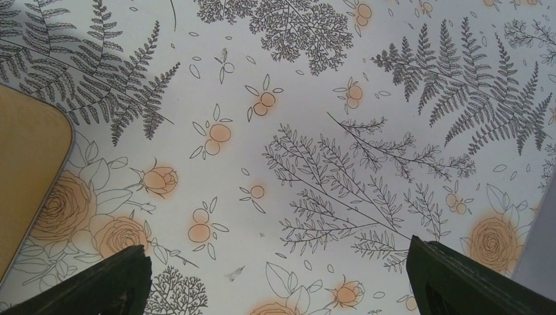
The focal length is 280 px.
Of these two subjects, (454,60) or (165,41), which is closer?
(165,41)

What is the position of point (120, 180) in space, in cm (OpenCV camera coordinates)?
(-9.1, 1.2, 16.1)

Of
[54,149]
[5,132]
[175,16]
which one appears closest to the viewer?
[5,132]

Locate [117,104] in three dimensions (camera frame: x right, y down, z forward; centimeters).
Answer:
(-9.5, -3.2, 16.3)

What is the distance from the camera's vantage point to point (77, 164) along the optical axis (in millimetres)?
157

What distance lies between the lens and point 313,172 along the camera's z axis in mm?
184

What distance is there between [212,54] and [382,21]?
0.123 meters

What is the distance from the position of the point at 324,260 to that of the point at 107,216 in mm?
133

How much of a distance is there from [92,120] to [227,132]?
7.7 centimetres

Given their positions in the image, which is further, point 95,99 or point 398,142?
point 398,142

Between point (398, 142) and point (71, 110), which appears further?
point (398, 142)

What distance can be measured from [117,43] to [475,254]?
279 millimetres

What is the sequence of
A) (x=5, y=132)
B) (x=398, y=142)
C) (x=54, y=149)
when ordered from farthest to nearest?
(x=398, y=142) > (x=54, y=149) > (x=5, y=132)

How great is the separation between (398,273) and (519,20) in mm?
224

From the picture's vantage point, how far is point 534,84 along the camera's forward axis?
0.224m

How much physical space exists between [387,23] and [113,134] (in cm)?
19.7

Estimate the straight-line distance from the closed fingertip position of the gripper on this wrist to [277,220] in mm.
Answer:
82

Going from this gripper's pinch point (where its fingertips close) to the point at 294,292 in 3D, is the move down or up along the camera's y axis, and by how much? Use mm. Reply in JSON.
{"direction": "down", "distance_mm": 49}

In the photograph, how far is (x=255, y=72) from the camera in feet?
0.591

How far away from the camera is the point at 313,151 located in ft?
0.605

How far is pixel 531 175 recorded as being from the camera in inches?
8.58

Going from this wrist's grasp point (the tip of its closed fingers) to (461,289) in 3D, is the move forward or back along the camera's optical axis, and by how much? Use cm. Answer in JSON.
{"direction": "back", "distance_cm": 2.4}

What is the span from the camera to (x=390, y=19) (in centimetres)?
20.2

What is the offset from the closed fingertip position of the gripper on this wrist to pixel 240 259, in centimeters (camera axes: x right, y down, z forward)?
(-2.6, 2.7, 7.6)

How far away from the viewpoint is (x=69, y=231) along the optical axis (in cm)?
15.4

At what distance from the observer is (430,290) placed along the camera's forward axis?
0.086 m

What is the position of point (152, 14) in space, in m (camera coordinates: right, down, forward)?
(-0.077, -0.089, 0.170)
